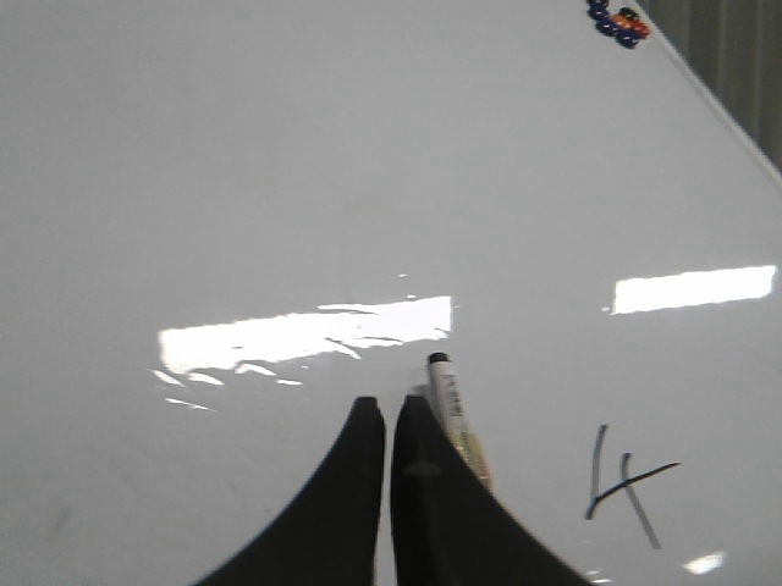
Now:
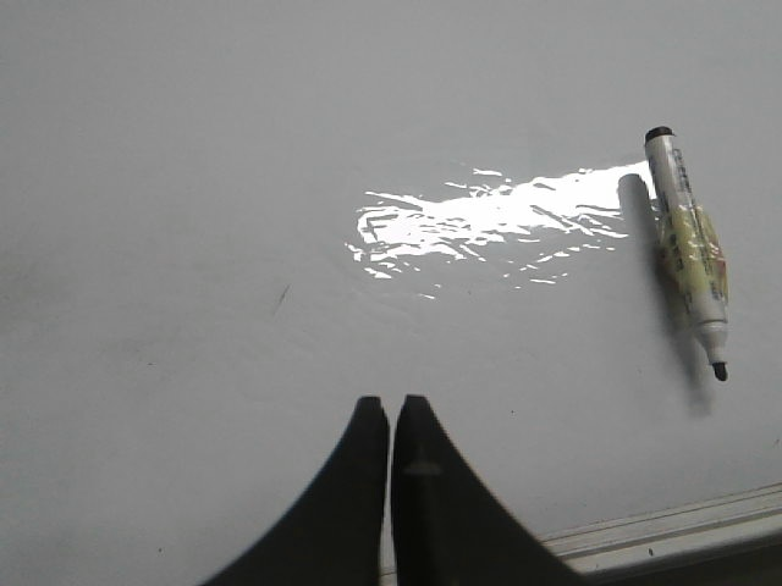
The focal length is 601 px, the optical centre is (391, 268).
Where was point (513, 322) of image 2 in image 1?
hidden
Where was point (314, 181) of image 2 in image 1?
[107, 391]
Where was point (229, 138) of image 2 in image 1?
[15, 339]
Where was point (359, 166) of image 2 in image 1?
[159, 376]
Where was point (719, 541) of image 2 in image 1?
out of view
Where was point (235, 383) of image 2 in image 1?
out of view
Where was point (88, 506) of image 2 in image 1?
out of view
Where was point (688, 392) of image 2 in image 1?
out of view
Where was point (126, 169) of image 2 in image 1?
out of view
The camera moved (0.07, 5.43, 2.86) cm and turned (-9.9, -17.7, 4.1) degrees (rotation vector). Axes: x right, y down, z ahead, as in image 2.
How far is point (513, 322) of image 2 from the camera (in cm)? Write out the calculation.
In image 1: hidden, so can't triangulate
Depth ≈ 26.4 cm
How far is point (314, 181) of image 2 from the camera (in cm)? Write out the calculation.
In image 1: (107, 391)
Lens distortion: small
Corrected for the turn = (107, 391) rotated by (9.9, 17.7, -4.1) degrees = (319, 290)
Disparity in y = 290 − 181 = 109 px
Pixels from centre = 290 − 268 = 22 px
Depth = (focal length × move down − pixels from centre × move ahead) / disparity = (601 × 5.43 − 22 × 2.86) / 109 = (3263.43 − 62.92) / 109 = 3200.51 / 109 = 29.4 cm
